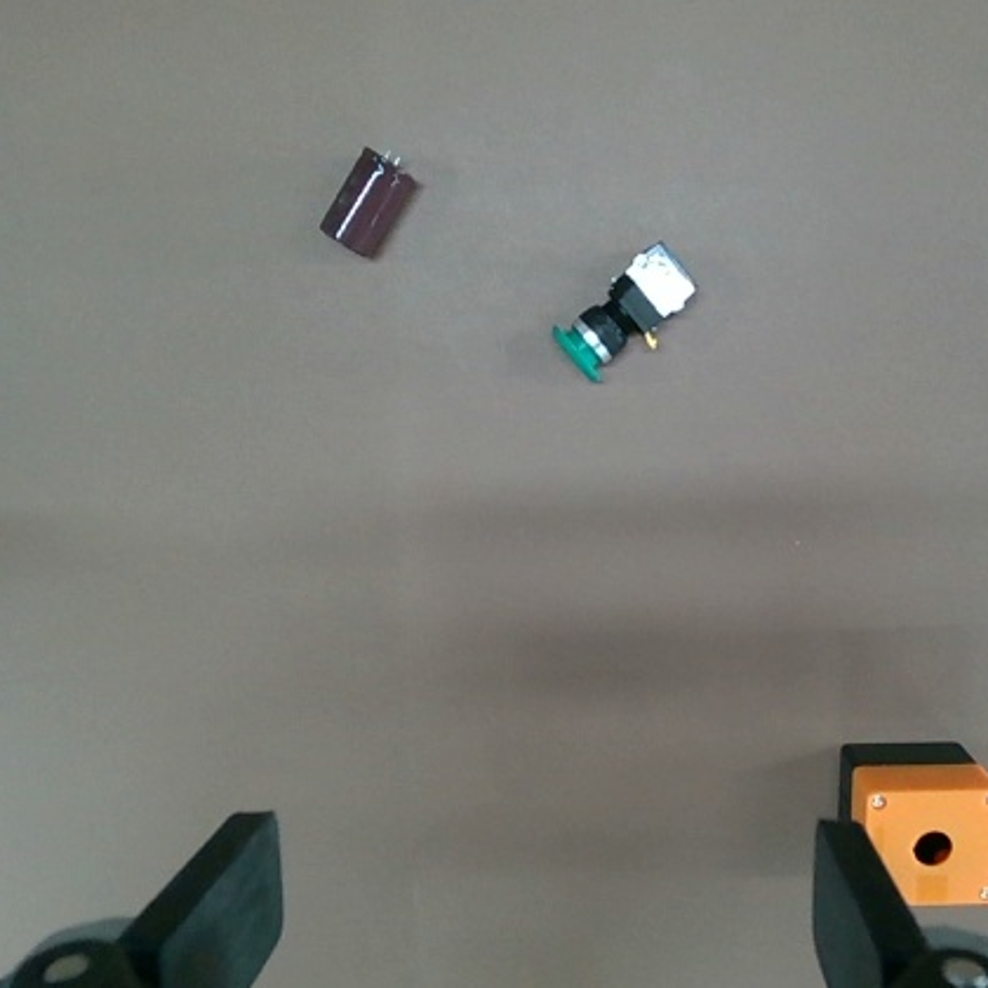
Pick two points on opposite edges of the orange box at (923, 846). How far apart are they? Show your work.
True span ≈ 9.0 cm
Edges: (923, 744), (923, 904)
Span in the image = 904 - 744 = 160 px
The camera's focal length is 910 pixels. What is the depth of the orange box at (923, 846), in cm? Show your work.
Distance from the camera = focal length × true span / span in the image = 910 × 9.0 / 160 = 51.2 cm
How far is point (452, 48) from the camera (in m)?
0.49
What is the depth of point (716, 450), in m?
0.53
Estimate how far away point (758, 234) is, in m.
0.51
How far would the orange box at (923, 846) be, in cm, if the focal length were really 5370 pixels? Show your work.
Distance from the camera = focal length × true span / span in the image = 5370 × 9.0 / 160 = 302.1 cm
